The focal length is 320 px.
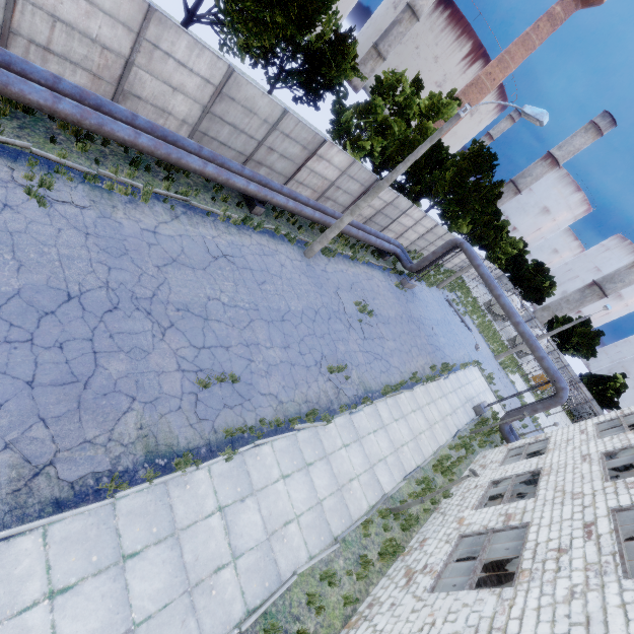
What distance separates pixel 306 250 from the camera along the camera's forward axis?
1636 centimetres

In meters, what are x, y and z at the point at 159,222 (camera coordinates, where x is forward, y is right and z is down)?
(10.57, -5.14, -3.08)

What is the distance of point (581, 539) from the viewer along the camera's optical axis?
7.20 meters

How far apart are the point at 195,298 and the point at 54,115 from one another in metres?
6.03

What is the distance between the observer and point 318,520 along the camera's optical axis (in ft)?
29.0

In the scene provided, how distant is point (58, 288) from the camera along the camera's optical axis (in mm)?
7278

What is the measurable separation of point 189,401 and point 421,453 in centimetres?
1076

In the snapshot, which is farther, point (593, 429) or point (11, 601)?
point (593, 429)

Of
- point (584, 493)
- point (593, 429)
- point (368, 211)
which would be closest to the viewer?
point (584, 493)

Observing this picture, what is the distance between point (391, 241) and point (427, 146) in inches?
492

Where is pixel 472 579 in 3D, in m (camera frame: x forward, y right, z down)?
(7.55, 3.60, 6.10)

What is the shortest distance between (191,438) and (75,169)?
27.4ft

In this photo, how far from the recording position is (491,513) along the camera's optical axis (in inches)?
409

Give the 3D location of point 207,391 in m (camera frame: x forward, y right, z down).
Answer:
(8.54, -2.89, 1.95)

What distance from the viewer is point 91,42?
997 centimetres

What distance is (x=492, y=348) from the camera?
34962 millimetres

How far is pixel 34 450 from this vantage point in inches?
219

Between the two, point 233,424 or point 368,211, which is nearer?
point 233,424

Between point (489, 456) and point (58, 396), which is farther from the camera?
point (489, 456)

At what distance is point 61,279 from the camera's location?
7430 mm

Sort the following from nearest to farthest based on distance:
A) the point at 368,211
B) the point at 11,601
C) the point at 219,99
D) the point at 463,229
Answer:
the point at 11,601, the point at 219,99, the point at 368,211, the point at 463,229

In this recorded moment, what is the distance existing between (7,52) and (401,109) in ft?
60.5

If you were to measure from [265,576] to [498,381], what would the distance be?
96.5 feet
